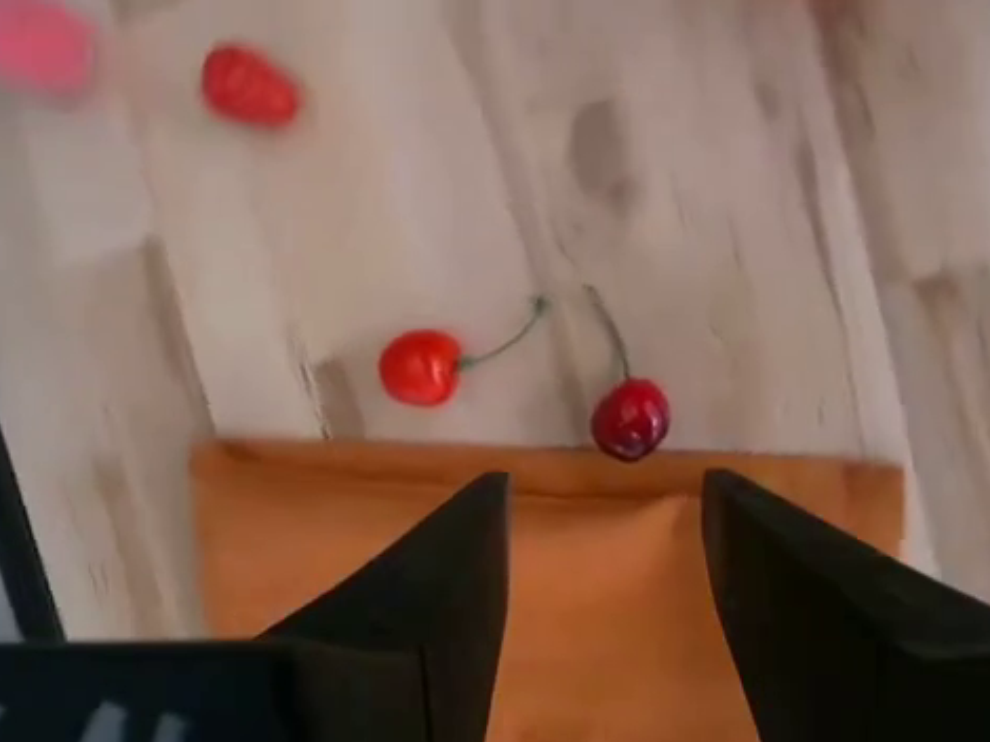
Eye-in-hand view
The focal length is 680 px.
Q1. Taking image rows numbered from the top, is the row of the cherry at <422, 361> minus the row of the pink ball negative or positive?
A1. positive

Q2. Asked to hand over the left-hand one of the two as seen in the picture, which would you give, the pink ball or the cherry at <422, 361>?
A2. the pink ball

Q3. Is it untrue that the cherry at <422, 361> is not left of the pink ball?
A3. no

